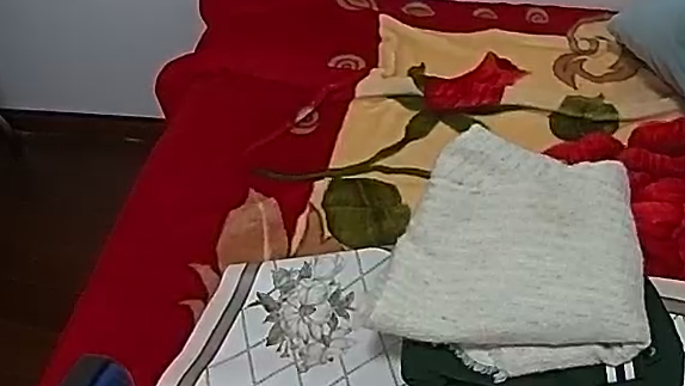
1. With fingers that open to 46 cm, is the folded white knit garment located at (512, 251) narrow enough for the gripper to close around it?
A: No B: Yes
B
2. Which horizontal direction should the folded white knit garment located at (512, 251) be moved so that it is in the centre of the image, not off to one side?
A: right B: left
B
